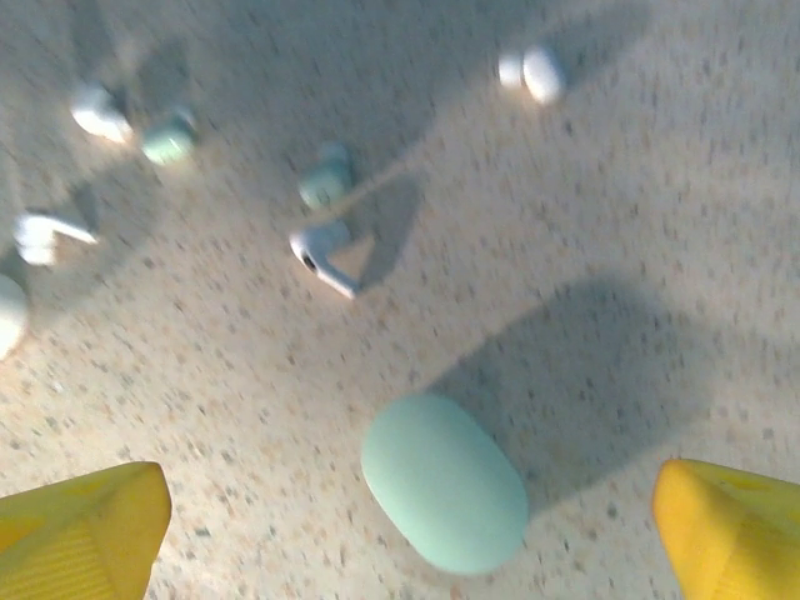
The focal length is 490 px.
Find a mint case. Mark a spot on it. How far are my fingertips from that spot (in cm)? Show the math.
Where the fingertips would meet: at (409, 486), depth ≈ 9.3 cm
Mint case: at (444, 481), depth ≈ 17.4 cm
Forward = object depth − fingertip depth = 17.4 − 9.3 = 8.1 cm
Right of the fingertips ≈ 1.4 cm
Down from the fingertips ≈ 2.8 cm
Total distance = √(forward² + right² + down²) = √(8.1² + 1.4² + 2.8²) = 8.7 cm
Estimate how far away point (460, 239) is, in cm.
19.1
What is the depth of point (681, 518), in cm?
8.5
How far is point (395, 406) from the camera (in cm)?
18.2
